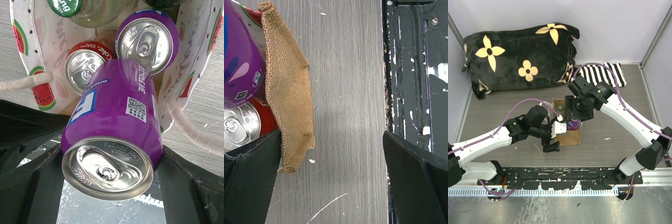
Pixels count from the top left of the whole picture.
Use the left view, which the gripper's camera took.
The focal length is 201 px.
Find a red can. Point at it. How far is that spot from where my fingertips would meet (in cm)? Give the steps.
Where the fingertips would meet: pixel (111, 148), depth ≈ 14.9 cm
Red can: pixel (84, 63), depth ≈ 21.1 cm
Ahead = object depth - fingertip depth = 21.1 - 14.9 = 6.2 cm
Right of the fingertips ≈ -3.0 cm
Down from the fingertips ≈ -8.2 cm
Distance = √(ahead² + right² + down²) = √(6.2² + (-3.0)² + (-8.2)²) = 10.7 cm
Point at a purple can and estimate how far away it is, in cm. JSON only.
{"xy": [114, 107], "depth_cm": 11.3}
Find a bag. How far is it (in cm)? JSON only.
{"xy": [30, 61], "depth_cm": 20.5}
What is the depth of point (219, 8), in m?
0.139
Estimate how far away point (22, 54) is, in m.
0.196
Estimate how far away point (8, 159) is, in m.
0.144
